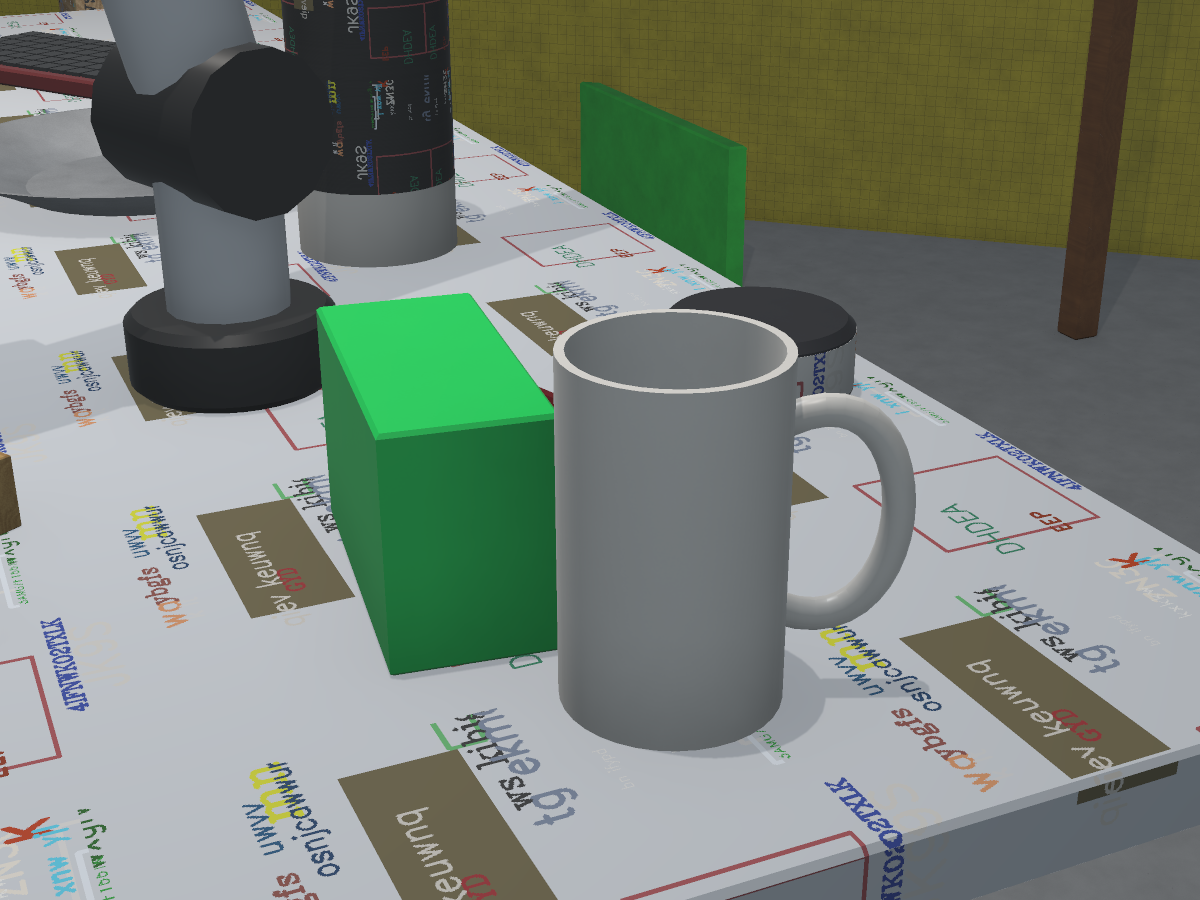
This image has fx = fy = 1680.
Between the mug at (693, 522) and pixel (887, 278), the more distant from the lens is pixel (887, 278).
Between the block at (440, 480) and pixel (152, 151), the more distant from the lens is pixel (152, 151).
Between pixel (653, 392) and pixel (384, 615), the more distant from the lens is pixel (384, 615).
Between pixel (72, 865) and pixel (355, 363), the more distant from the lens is pixel (355, 363).
